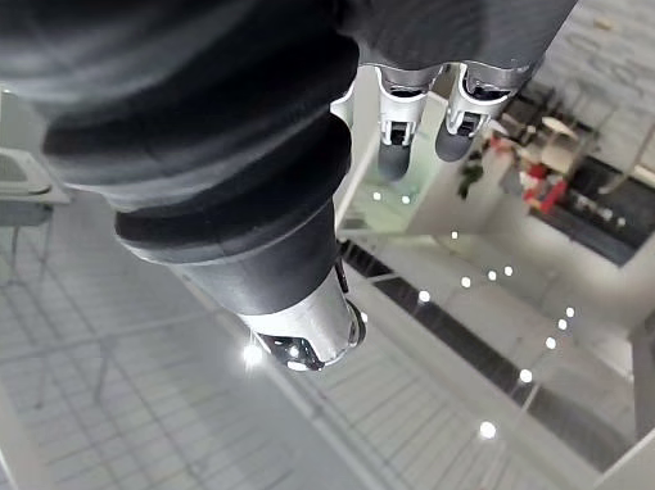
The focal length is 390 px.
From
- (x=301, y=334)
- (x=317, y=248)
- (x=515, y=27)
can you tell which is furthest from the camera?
(x=301, y=334)

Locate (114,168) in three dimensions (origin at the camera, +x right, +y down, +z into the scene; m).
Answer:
(-0.033, -0.012, 0.063)

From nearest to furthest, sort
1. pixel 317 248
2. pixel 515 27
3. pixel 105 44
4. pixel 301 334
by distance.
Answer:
pixel 105 44 < pixel 515 27 < pixel 317 248 < pixel 301 334

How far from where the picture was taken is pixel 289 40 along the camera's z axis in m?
0.063

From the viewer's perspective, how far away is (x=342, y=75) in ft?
0.229

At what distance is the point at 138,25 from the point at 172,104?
0.035ft

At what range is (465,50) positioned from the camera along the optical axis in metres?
0.080

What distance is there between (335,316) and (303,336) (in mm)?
24

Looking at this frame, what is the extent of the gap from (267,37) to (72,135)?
3.5 cm

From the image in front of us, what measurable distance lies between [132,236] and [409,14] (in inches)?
2.59

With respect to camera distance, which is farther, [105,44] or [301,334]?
[301,334]

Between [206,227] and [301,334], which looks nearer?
[206,227]

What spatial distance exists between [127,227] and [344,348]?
0.696ft

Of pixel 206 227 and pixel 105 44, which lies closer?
pixel 105 44

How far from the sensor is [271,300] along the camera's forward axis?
12.5 cm

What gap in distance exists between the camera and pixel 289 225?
78 mm

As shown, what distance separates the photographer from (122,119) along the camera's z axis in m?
0.061

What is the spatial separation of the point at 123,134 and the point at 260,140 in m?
0.020

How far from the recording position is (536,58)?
8.8 centimetres

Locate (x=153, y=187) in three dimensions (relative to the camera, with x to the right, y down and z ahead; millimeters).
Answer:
(-29, -9, 67)

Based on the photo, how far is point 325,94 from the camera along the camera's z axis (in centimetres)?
6.9

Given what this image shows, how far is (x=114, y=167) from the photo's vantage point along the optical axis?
0.063 meters

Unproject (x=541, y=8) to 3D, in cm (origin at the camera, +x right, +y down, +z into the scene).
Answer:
(3.8, -4.1, 7.0)
